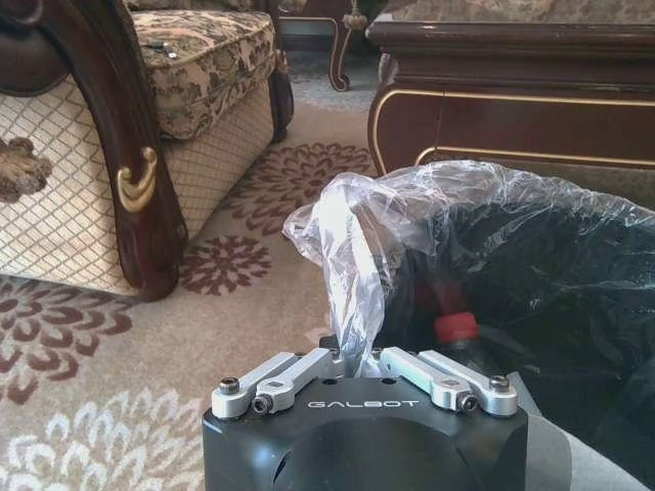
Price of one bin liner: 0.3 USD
1. If I'm looking through this camera, how far away is the dark sofa leg @ (124, 153) in cm? Answer in a sentence.
It's about 68.3 cm away.
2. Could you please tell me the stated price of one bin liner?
The stated price of one bin liner is 0.3 USD.
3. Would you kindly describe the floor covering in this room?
The floor is covered by a beige carpet with a flower-like pattern in dark red and cream.
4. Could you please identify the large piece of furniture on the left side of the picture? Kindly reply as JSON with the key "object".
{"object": "upholstered sofa or armchair"}
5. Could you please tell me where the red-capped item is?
The red-capped item is inside the dark bin lined with a clear plastic bag.
